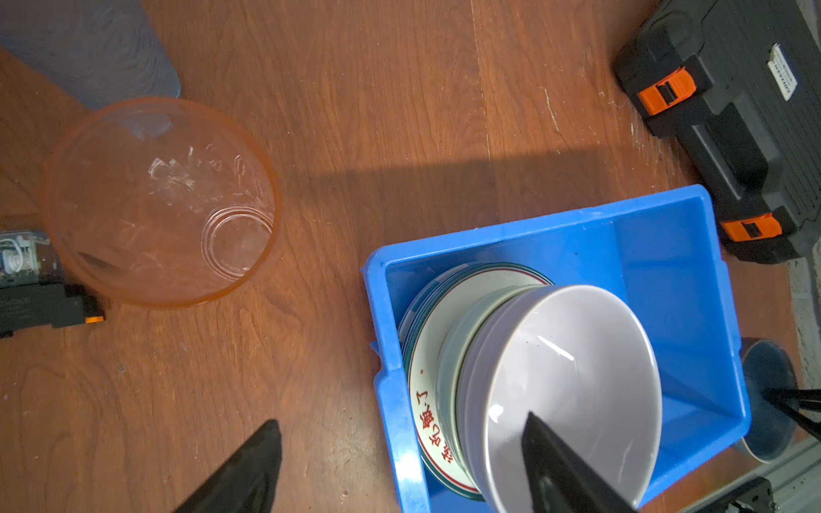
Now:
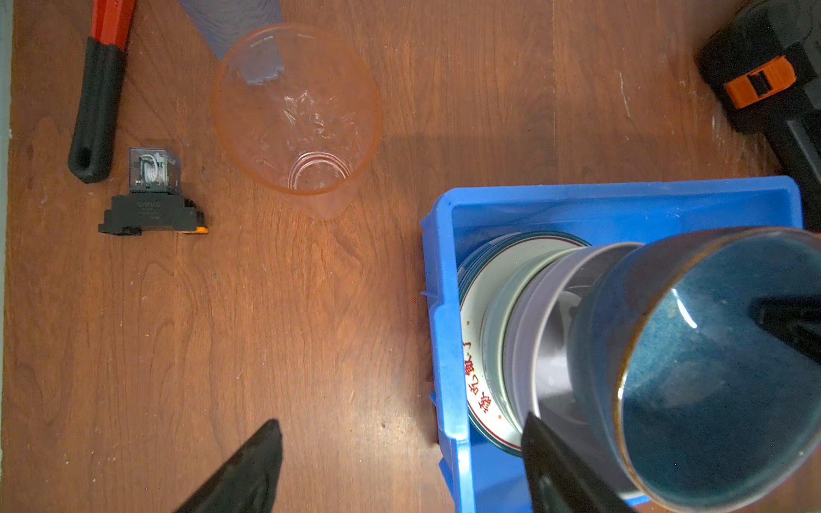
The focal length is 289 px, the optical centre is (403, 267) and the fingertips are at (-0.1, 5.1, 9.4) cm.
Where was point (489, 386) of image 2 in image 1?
[444, 436]
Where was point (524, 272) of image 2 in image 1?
[476, 314]
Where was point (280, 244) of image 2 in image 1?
[201, 317]
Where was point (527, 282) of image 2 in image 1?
[479, 325]
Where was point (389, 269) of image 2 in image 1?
[333, 322]
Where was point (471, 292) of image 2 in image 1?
[422, 338]
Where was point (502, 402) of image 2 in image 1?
[456, 450]
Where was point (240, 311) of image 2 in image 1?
[159, 402]
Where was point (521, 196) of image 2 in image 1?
[457, 244]
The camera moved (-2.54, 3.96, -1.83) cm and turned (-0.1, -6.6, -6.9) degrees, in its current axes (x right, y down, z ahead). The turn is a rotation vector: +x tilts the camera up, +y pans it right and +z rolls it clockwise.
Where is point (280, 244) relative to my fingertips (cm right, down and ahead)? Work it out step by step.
In image 1: (201, 317)
Lens distortion: small, but non-square pixels can throw off triangulation
Depth ≈ 27.7 cm
Right of the camera ≈ -11.8 cm
Down from the camera ≈ -2.0 cm
Offset = (right, down, depth) − fingertips = (-11.8, -2.0, 27.7) − (-0.1, 5.1, 9.4) = (-11.7, -7.1, 18.3) cm
Is that point where the fingertips would close? no
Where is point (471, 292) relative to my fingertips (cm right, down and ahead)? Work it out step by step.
In image 1: (422, 338)
Lens distortion: small
With the camera's turn undone = (422, 338) rotated by (0.1, 6.6, 6.9) degrees = (447, 342)
Parallax in y = 342 − 292 = 50 px
Pixels from centre = 342 − 267 = 75 px
Depth = (focal length × move down − pixels from centre × move ahead) ÷ parallax = (289 × 3.96 − 75 × (-1.83)) ÷ 50 = (1144.44 − (-137.25)) ÷ 50 = 1281.69 ÷ 50 = 25.6 cm
Right of the camera = (x − centre x) × depth ÷ focal length = (471 − 403) × 25.6 ÷ 289 = 6.0 cm
Down from the camera = (y − centre y) × depth ÷ focal length = (292 − 267) × 25.6 ÷ 289 = 2.2 cm
Offset = (right, down, depth) − fingertips = (6.0, 2.2, 25.6) − (-0.1, 5.1, 9.4) = (6.1, -2.9, 16.2) cm
Is that point where the fingertips would close? no
